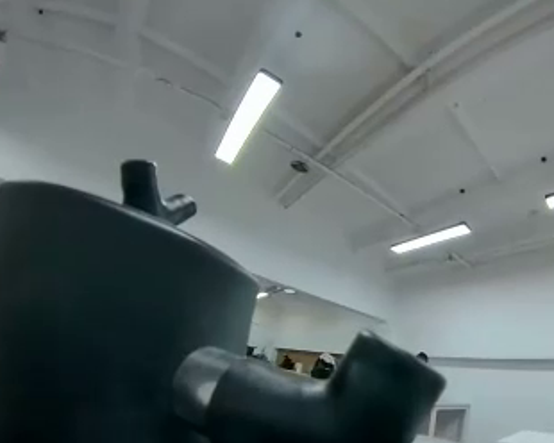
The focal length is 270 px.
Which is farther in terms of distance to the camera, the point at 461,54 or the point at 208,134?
the point at 208,134

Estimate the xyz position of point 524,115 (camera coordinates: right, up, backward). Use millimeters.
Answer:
(2385, 1283, -2059)

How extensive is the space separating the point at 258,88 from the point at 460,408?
4.74m

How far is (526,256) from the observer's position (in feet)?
10.18

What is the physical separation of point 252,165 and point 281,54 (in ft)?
6.04

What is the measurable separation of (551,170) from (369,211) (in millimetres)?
2787

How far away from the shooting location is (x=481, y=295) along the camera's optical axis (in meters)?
3.49

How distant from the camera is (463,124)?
8.078ft

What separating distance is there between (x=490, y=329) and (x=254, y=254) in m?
4.01

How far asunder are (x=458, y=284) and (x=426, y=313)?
833 mm

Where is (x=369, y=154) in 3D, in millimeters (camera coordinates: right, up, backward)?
(1145, 903, -3412)

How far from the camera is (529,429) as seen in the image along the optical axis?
1785 millimetres

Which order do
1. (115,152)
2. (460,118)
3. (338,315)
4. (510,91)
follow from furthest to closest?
(338,315)
(115,152)
(460,118)
(510,91)

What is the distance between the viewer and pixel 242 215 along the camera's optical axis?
4.52 metres

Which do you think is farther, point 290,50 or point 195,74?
point 195,74

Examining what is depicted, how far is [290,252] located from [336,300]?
1243 millimetres

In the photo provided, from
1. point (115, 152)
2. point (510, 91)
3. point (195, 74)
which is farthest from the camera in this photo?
point (115, 152)

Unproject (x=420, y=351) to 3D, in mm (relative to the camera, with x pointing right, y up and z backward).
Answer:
(2558, -2284, -3974)

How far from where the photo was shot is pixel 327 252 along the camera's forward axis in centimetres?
494.7

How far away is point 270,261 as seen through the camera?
14.629 feet

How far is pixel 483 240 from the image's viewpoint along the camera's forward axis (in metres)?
3.57

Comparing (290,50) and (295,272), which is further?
(295,272)

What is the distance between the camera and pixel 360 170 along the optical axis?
371.2 cm
